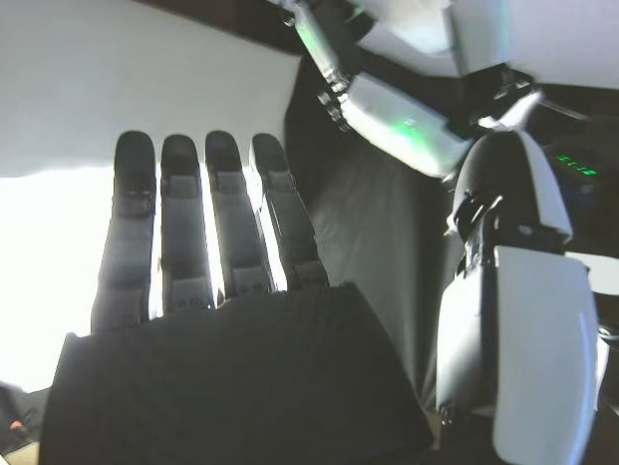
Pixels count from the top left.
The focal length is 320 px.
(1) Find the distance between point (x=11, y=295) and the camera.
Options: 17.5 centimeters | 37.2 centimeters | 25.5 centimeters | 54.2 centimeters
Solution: 54.2 centimeters
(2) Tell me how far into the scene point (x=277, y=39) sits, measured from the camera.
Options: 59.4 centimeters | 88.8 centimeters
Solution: 59.4 centimeters
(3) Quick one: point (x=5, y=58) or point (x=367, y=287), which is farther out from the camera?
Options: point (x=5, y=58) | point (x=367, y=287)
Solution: point (x=367, y=287)
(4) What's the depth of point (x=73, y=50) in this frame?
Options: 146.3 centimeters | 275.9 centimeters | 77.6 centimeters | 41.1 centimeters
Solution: 41.1 centimeters
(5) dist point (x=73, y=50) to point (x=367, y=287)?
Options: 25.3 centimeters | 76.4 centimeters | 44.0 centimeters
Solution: 76.4 centimeters
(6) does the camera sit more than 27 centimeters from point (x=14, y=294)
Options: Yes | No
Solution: Yes
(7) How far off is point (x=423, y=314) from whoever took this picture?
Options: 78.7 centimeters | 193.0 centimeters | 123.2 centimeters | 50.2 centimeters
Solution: 78.7 centimeters
